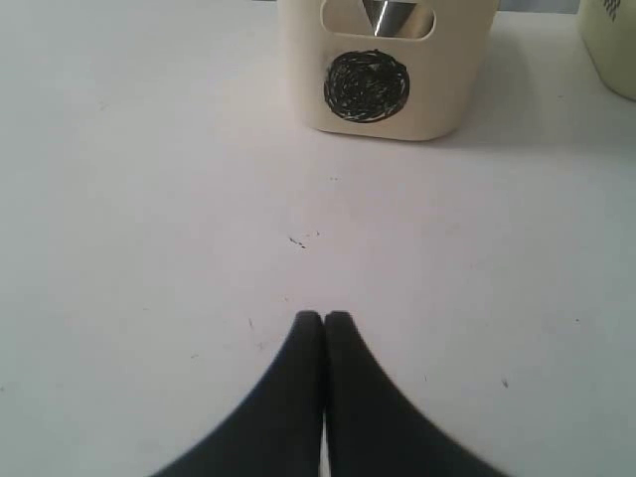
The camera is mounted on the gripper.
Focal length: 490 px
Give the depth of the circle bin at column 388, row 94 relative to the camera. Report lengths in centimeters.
38.4 cm, roughly.
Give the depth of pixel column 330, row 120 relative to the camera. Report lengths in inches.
16.4 in.
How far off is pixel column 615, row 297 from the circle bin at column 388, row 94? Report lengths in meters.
They're about 0.209 m apart.
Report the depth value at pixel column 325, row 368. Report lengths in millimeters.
Looks like 92 mm.
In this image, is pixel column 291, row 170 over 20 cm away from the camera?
yes
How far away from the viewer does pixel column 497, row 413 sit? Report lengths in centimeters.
Roughly 24.4 cm from the viewpoint.
